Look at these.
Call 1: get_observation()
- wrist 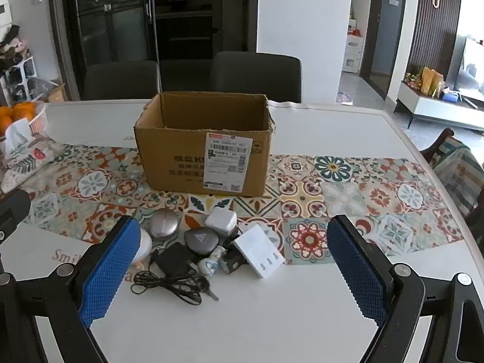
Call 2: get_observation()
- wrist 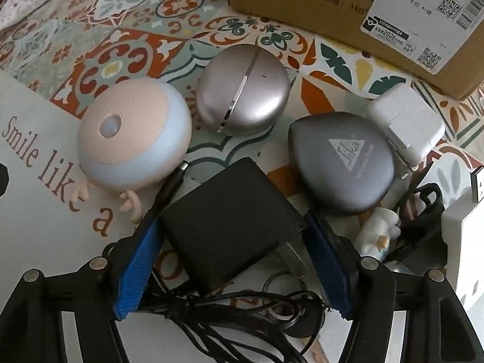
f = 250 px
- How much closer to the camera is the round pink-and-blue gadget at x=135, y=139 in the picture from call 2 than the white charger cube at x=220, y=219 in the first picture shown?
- 298 millimetres.
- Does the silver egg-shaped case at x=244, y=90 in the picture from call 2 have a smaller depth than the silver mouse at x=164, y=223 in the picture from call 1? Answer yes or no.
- Yes.
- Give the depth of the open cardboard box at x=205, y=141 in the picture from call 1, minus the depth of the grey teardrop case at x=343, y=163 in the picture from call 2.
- 307 millimetres.
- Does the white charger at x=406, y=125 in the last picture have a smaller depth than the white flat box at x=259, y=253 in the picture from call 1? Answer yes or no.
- Yes.
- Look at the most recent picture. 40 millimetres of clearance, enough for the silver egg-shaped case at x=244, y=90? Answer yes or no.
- No.
